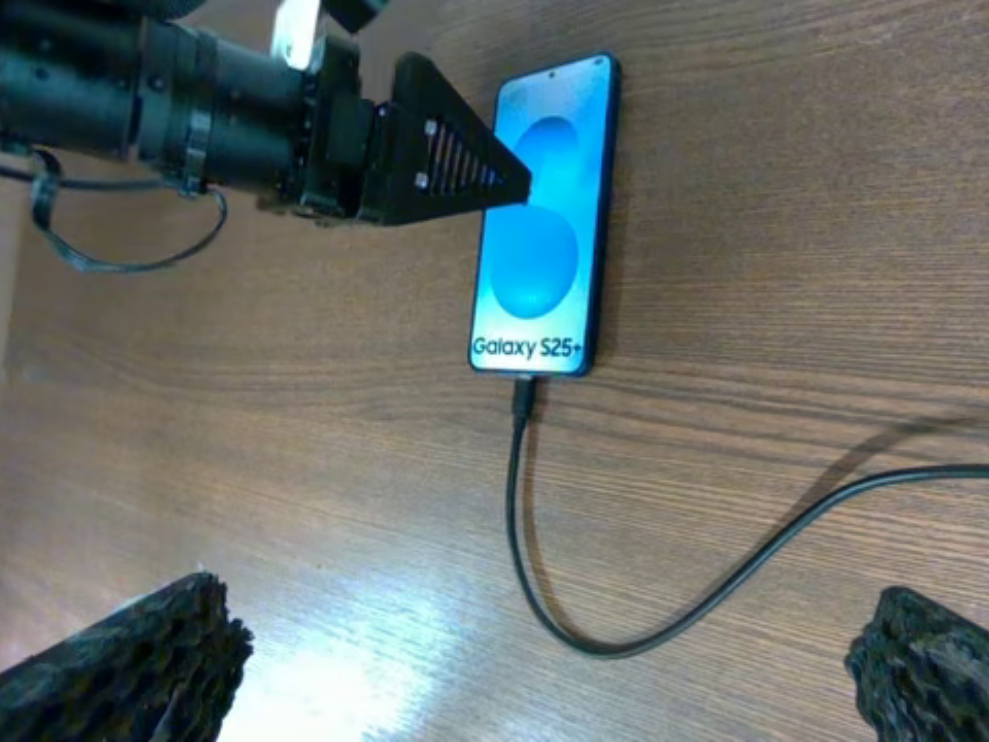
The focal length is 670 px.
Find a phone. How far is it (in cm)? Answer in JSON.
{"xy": [544, 235], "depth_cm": 33.4}
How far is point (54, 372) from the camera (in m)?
0.69
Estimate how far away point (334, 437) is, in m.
0.42
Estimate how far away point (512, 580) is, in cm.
33.4
